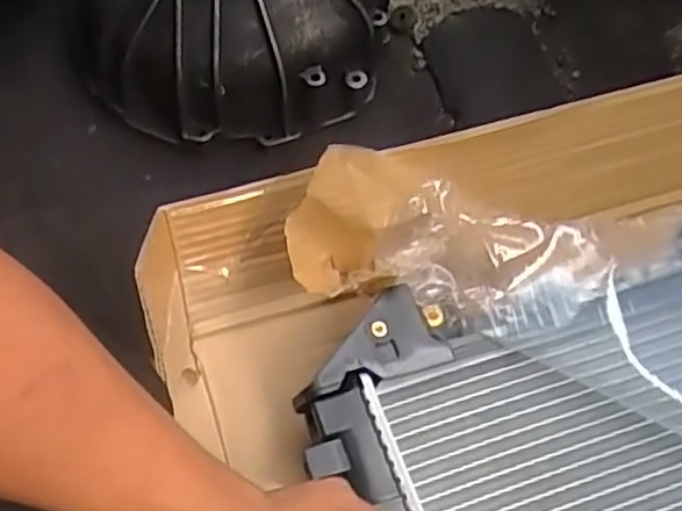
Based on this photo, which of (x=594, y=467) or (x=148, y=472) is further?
(x=594, y=467)

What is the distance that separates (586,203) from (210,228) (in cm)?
31.7

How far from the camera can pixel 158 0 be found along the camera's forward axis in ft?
2.388

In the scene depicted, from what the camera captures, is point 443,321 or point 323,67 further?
point 323,67

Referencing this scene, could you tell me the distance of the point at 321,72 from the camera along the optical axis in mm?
784

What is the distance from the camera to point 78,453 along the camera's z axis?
293mm

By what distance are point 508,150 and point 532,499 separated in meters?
0.255

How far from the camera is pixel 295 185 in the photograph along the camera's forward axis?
1.802ft

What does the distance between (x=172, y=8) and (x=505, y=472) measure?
533mm

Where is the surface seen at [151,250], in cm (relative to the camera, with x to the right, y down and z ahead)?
(-13.7, -0.4, 51.8)

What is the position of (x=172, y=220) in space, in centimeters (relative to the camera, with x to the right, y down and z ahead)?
(-12.3, -2.6, 52.4)

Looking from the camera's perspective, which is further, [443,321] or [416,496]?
[443,321]

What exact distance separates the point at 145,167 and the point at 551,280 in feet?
1.569

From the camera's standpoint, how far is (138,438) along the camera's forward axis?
315 mm

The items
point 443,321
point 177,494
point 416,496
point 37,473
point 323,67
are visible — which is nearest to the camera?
point 37,473

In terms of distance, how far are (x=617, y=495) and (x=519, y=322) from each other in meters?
0.120

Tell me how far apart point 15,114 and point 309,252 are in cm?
52.0

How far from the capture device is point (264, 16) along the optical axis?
0.748m

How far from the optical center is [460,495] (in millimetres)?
491

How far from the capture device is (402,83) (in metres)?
0.928

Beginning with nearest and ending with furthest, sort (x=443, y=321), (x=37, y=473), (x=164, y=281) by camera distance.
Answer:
(x=37, y=473), (x=164, y=281), (x=443, y=321)

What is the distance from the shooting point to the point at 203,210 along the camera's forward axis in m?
0.530

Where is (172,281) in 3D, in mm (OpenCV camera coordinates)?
(-123, 18, 526)
